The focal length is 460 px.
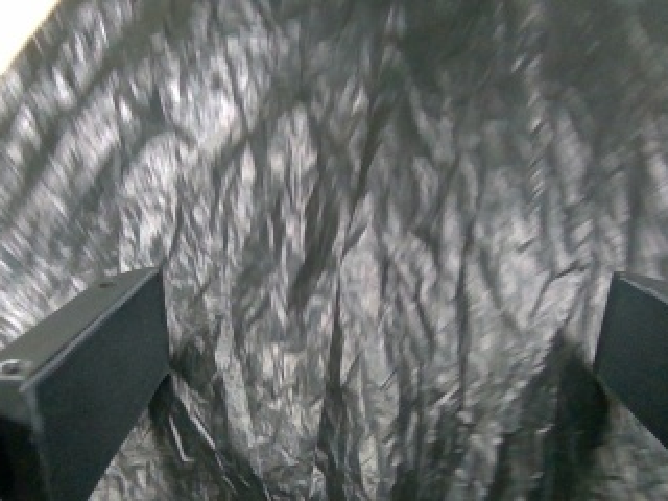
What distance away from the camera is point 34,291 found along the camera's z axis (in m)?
0.102

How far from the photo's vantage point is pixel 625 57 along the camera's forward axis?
142 millimetres

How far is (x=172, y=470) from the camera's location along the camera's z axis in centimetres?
8.9

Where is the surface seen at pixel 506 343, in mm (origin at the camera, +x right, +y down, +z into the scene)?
(37, 20, 97)

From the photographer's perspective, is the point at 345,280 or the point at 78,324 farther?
the point at 345,280

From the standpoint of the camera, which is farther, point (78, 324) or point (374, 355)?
point (374, 355)

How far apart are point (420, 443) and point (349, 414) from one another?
1.9 centimetres

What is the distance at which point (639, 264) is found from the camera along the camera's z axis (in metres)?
0.102

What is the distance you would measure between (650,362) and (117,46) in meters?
0.170

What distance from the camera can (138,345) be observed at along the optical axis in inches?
3.09

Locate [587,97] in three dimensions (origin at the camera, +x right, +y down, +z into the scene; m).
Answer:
(0.076, -0.046, 0.135)

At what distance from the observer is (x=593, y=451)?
91mm

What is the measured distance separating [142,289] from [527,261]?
0.081m

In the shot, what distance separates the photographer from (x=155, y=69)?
0.143m

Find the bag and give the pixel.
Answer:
(364, 209)

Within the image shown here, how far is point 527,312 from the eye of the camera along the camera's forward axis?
9.8 cm

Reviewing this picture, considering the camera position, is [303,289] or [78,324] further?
[303,289]

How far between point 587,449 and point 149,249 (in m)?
0.105
